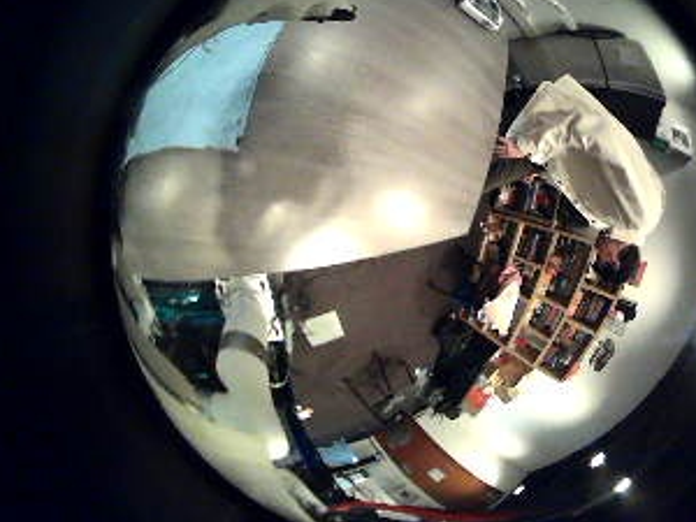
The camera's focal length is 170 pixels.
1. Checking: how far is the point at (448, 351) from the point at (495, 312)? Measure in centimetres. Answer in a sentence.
The direct distance between the point at (448, 351) and the point at (495, 312) works out to 93.4 centimetres.
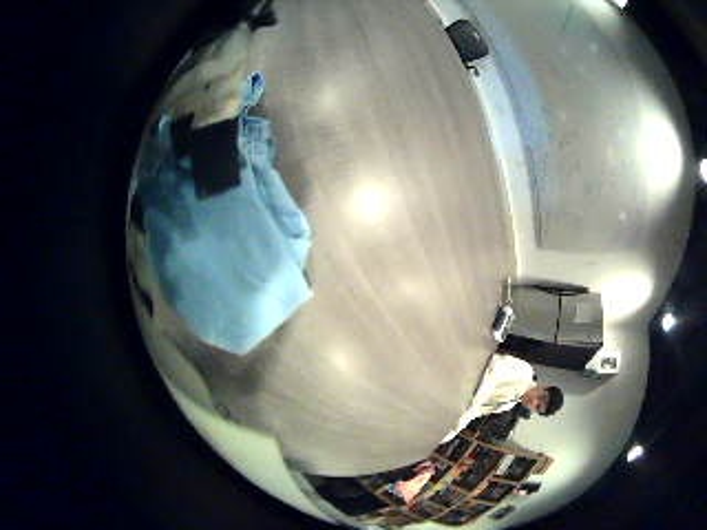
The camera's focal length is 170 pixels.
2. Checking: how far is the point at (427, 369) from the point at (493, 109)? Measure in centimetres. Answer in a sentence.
The direct distance between the point at (427, 369) and the point at (493, 109) works out to 187.4 centimetres.
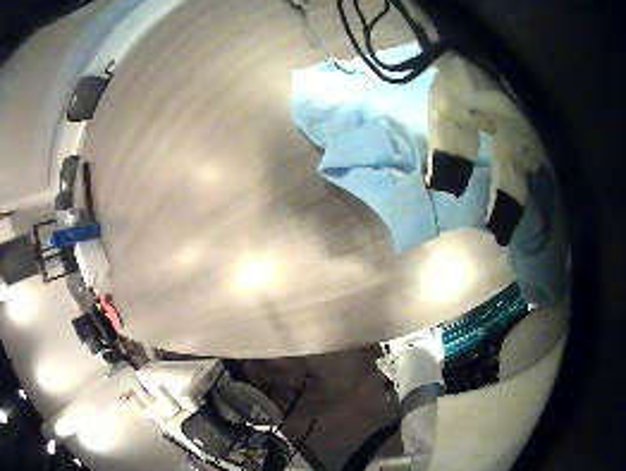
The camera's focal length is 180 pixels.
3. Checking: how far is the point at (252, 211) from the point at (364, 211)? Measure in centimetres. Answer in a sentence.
The direct distance between the point at (252, 211) and the point at (364, 211) works out to 17.0 centimetres.
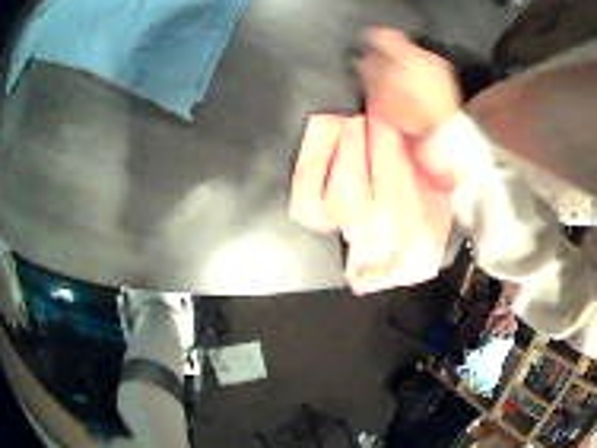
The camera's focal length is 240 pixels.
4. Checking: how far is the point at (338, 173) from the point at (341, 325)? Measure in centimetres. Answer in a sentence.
The direct distance between the point at (338, 173) and the point at (341, 325) works out to 132.3 centimetres.
